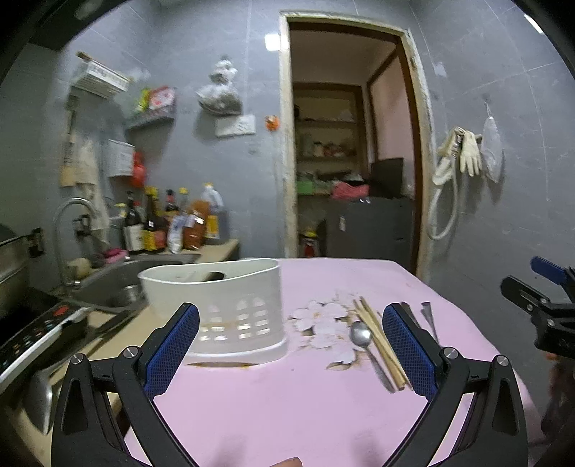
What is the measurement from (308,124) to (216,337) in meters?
2.280

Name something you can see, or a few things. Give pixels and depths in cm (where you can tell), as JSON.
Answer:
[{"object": "induction cooker", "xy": [32, 331]}, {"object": "sink", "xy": [119, 284], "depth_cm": 63.6}, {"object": "pink table", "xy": [288, 402], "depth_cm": 19.6}, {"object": "flower decal", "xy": [323, 323], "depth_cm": 34.5}, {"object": "white perforated utensil holder", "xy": [223, 305], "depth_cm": 23.8}, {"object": "spoon", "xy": [361, 336], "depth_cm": 29.5}]

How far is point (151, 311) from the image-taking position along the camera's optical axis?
14.33 inches

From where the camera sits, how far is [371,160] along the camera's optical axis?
2002mm

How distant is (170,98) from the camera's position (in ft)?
2.463

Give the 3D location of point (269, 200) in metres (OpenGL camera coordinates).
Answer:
(-0.084, 0.182, -0.941)

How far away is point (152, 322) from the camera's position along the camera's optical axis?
33.3cm

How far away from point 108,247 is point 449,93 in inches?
67.86

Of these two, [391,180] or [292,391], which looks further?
[391,180]

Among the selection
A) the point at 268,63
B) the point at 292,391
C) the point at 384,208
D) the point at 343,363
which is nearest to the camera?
the point at 292,391

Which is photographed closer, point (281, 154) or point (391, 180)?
point (281, 154)

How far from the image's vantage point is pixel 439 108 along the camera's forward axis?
801 mm

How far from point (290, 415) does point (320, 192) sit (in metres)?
2.094

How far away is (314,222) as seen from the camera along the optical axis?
2.273m

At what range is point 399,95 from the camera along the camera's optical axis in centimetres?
124.1

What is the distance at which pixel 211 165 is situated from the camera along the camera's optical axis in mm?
890

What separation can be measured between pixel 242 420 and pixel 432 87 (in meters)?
1.440

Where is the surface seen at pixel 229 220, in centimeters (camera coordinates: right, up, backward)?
(-26.2, 9.5, -95.1)
